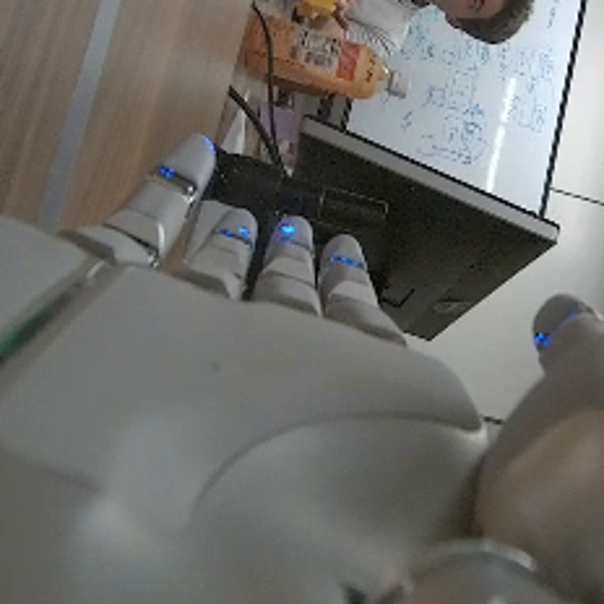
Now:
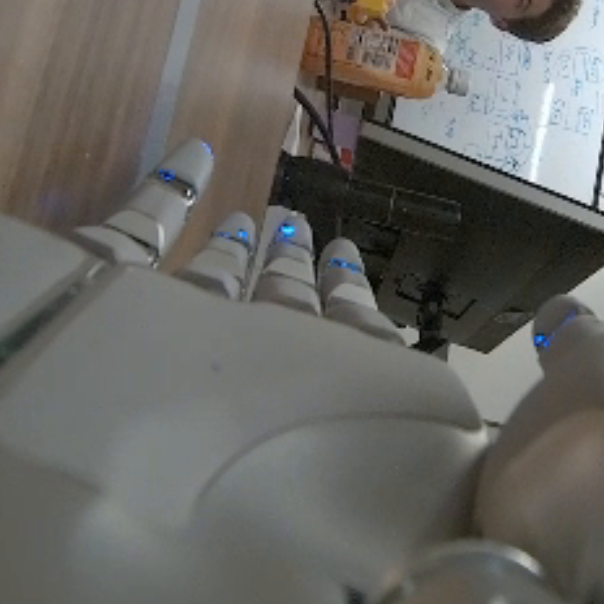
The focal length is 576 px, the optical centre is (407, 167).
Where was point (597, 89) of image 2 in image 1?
[551, 87]
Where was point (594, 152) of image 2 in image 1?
[546, 148]
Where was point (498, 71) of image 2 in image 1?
[457, 66]
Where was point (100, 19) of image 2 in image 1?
[5, 67]
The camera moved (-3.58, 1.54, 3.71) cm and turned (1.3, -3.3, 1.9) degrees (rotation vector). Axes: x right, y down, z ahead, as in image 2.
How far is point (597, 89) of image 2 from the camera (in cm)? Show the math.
In image 1: (551, 87)
Lens distortion: small
With the camera's turn undone = (551, 87) rotated by (-1.3, 3.3, -1.9) degrees = (584, 94)
Disparity in x = 584 - 597 = -13 px
Pixels from centre = 584 - 407 = 177 px
Depth = (focal length * move right - pixels from centre * move ahead) / disparity = (576 * (-3.58) - 177 * 3.71) / (-13) = (-2062.08 - 656.67) / (-13) = -2718.75 / (-13) = 209.1 cm
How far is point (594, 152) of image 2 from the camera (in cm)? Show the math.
In image 1: (546, 148)
Lens distortion: small
With the camera's turn undone = (546, 148) rotated by (-1.3, 3.3, -1.9) degrees = (581, 156)
Disparity in x = 581 - 594 = -13 px
Pixels from centre = 581 - 407 = 174 px
Depth = (focal length * move right - pixels from centre * move ahead) / disparity = (576 * (-3.58) - 174 * 3.71) / (-13) = (-2062.08 - 645.54) / (-13) = -2707.62 / (-13) = 208.3 cm
